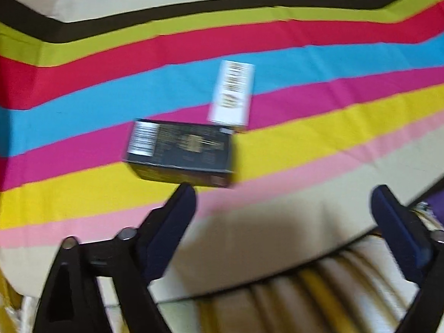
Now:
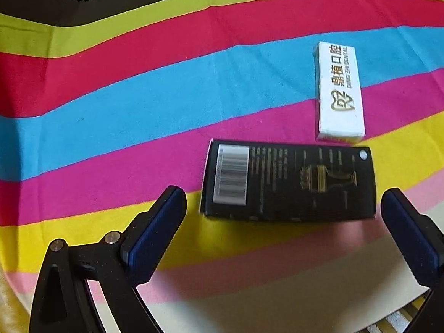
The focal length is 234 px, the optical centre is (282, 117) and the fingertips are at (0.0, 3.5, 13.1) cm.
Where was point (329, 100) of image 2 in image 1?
[219, 100]
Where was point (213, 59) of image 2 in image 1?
[151, 74]
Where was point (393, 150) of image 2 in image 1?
[272, 139]
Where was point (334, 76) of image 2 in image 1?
[227, 84]
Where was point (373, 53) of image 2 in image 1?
[273, 68]
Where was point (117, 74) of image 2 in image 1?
[86, 82]
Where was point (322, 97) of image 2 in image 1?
[214, 98]
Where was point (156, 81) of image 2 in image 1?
[111, 88]
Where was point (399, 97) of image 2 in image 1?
[289, 101]
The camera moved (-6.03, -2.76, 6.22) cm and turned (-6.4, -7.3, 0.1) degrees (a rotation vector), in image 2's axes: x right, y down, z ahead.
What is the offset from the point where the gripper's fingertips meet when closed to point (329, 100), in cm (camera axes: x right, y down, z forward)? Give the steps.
In image 1: (219, 100)
Lens distortion: small
Corrected for the turn = (219, 100) rotated by (6.4, 7.3, -0.1) degrees = (249, 74)
Disparity in x = 249 - 329 = -80 px
Pixels from centre = 249 - 282 = -33 px
Depth = (focal length * move right - pixels from centre * move ahead) / disparity = (234 * (-6.03) - (-33) * 6.22) / (-80) = (-1411.02 - (-205.26)) / (-80) = -1205.76 / (-80) = 15.1 cm
Right of the camera = (x - centre x) * depth / focal length = (329 - 282) * 15.1 / 234 = 3.0 cm
Down from the camera = (y - centre y) * depth / focal length = (100 - 117) * 15.1 / 234 = -1.1 cm
From the fingertips = (right, down, depth) - fingertips = (3.0, -1.1, 15.1) - (0.0, 3.5, 13.1) = (3.0, -4.6, 2.0) cm
Between the fingers? no
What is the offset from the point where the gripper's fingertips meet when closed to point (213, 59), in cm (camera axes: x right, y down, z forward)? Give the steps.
In image 1: (151, 74)
Lens distortion: too large to triangulate
Depth by eye ≈ 17.8 cm
Right of the camera ≈ -5.6 cm
Down from the camera ≈ -4.7 cm
From the fingertips = (right, down, depth) - fingertips = (-5.6, -4.7, 17.8) - (0.0, 3.5, 13.1) = (-5.6, -8.2, 4.7) cm
Between the fingers? no
